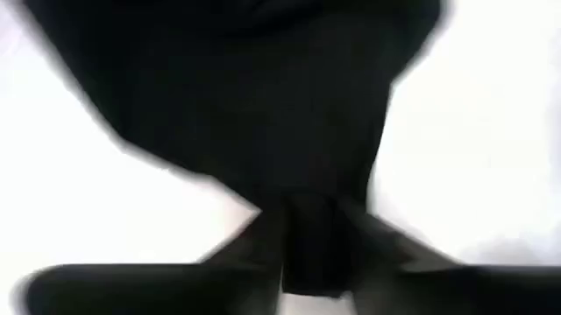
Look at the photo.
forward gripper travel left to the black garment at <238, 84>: 4.6 cm
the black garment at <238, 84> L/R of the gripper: left
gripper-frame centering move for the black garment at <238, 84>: left 3.2 cm / up 4.1 cm
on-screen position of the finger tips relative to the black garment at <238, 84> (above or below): below
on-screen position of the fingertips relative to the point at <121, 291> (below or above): above
